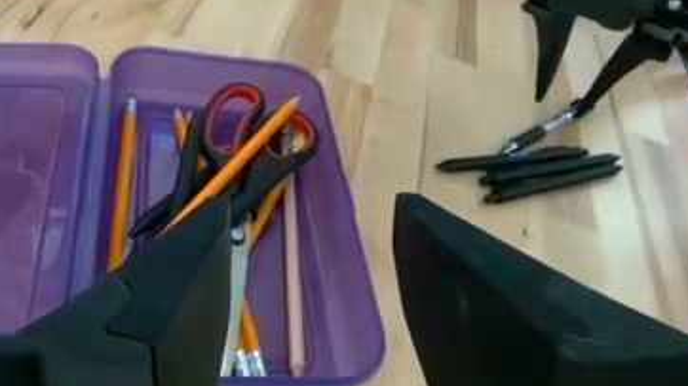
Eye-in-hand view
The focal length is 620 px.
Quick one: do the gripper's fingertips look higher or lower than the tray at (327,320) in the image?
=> Higher
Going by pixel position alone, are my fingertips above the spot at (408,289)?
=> Yes
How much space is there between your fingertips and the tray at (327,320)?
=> Roughly 0.232m
